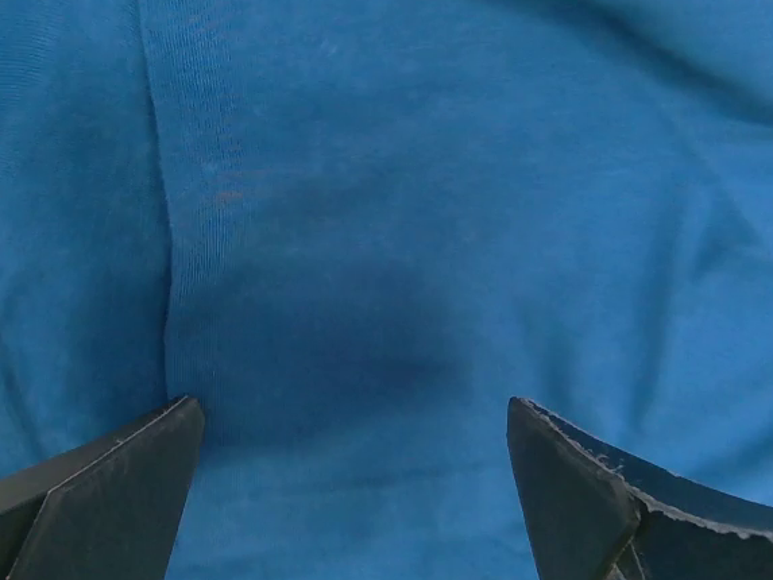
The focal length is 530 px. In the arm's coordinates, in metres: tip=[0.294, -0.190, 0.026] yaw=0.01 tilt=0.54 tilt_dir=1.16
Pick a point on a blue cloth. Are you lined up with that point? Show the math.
Blue cloth: pixel (352, 219)
Where the gripper would land: (342, 385)
Gap right in the image ~ 0.004 m
Gap up in the image ~ 0.051 m
Image right, in the arm's axes = (cos(yaw), sin(yaw)) = (cos(0.01), sin(0.01)) = (1.000, 0.010)
Image up, in the arm's axes = (-sin(yaw), cos(yaw)) = (-0.010, 1.000)
Move = gap right * image right + gap up * image up = 0.004 * (1.000, 0.010) + 0.051 * (-0.010, 1.000) = (0.003, 0.051) m
New position = tip + move = (0.294, -0.190) + (0.003, 0.051) = (0.297, -0.139) m
Distance to move = sqrt(0.003**2 + 0.051**2) = 0.051 m
Lined up (within 0.02 m)? 0.051 >= 0.02, so no
